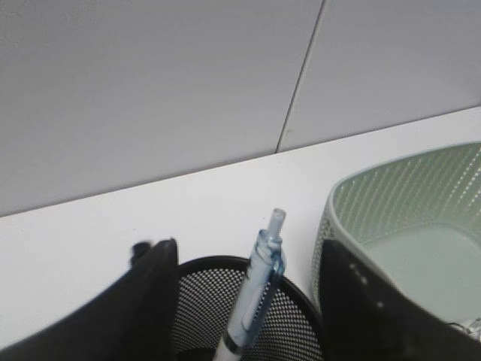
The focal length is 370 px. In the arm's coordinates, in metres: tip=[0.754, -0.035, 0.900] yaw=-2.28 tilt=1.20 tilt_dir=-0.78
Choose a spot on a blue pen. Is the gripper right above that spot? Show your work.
Blue pen: pixel (259, 298)
Where the gripper would land: (222, 344)
Gap right in the picture ≈ 0.013 m
Gap up in the picture ≈ 0.014 m
Picture right, in the arm's axes = (cos(yaw), sin(yaw)) = (cos(-2.28), sin(-2.28)) = (-0.651, -0.759)
Picture up, in the arm's axes = (-sin(yaw), cos(yaw)) = (0.759, -0.651)
Move = gap right × picture right + gap up × picture up = 0.013 × (-0.651, -0.759) + 0.014 × (0.759, -0.651) = (0.002, -0.019) m
New position = tip + move = (0.754, -0.035) + (0.002, -0.019) = (0.756, -0.054) m
Distance to move = √(0.002² + (-0.019)²) = 0.019 m
Lined up (within 0.02 m)? 0.019 < 0.02, so yes
